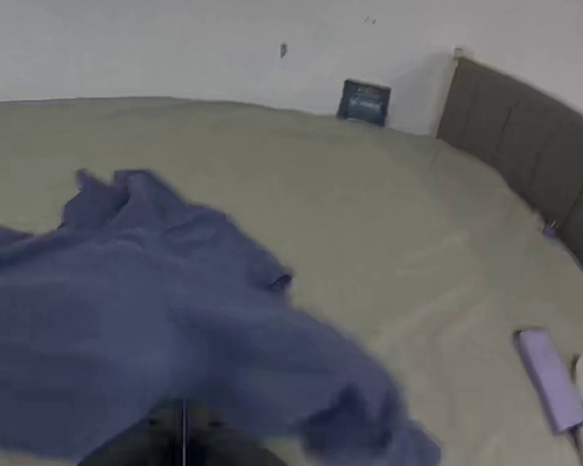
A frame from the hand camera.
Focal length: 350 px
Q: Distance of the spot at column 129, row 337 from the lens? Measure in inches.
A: 10.4 inches
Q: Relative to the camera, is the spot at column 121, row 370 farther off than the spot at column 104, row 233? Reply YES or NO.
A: NO
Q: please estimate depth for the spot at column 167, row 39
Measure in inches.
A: 36.1 inches
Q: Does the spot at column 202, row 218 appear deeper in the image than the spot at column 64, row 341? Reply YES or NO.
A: YES
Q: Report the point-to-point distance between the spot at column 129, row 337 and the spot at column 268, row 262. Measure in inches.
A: 7.7 inches
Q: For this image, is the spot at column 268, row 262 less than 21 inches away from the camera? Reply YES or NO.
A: YES
